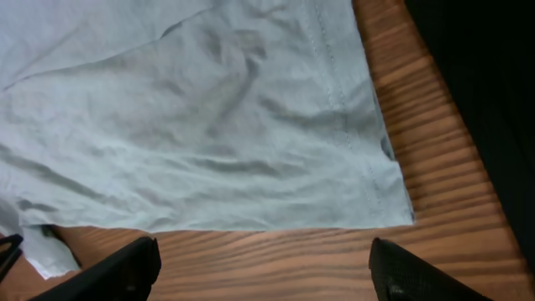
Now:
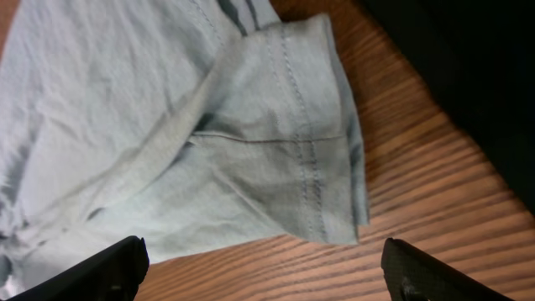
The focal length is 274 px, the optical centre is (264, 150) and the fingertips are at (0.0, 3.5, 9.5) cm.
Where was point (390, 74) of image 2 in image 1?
[388, 17]
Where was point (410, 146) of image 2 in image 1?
[393, 86]
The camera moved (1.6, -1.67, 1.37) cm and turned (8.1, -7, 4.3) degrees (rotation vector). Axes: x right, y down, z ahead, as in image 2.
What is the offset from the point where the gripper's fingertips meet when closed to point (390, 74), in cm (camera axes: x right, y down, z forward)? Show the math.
Same point in image 1: (388, 17)
Lens distortion: small
With the camera's turn undone = (388, 17) rotated by (-8.1, 7, -4.3) degrees = (413, 46)
Shift in y = 46 - 74 = -28 px
Pixels from centre = 46 - 150 = -104 px
Depth = (focal length * move down - pixels from centre * move ahead) / shift = (274 * (-1.67) - (-104) * 1.37) / (-28) = (-457.58 - (-142.48)) / (-28) = -315.1 / (-28) = 11.3 cm
Right of the camera = (x - centre x) * depth / focal length = (390 - 264) * 11.3 / 274 = 5.2 cm
Down from the camera = (y - centre y) * depth / focal length = (74 - 150) * 11.3 / 274 = -3.1 cm
Offset = (right, down, depth) - fingertips = (5.2, -3.1, 11.3) - (0.0, 3.5, 9.5) = (5.2, -6.6, 1.8) cm
Is that point where the fingertips would close? no
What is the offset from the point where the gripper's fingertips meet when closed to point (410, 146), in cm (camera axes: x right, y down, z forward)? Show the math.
Same point in image 1: (393, 86)
Lens distortion: small
With the camera's turn undone = (393, 86) rotated by (-8.1, 7, -4.3) degrees = (428, 112)
Shift in y = 112 - 146 = -34 px
Pixels from centre = 112 - 150 = -38 px
Depth = (focal length * move down - pixels from centre * move ahead) / shift = (274 * (-1.67) - (-38) * 1.37) / (-34) = (-457.58 - (-52.06)) / (-34) = -405.52 / (-34) = 11.9 cm
Right of the camera = (x - centre x) * depth / focal length = (410 - 264) * 11.9 / 274 = 6.3 cm
Down from the camera = (y - centre y) * depth / focal length = (146 - 150) * 11.9 / 274 = -0.2 cm
Offset = (right, down, depth) - fingertips = (6.3, -0.2, 11.9) - (0.0, 3.5, 9.5) = (6.3, -3.7, 2.4) cm
Is that point where the fingertips would close? no
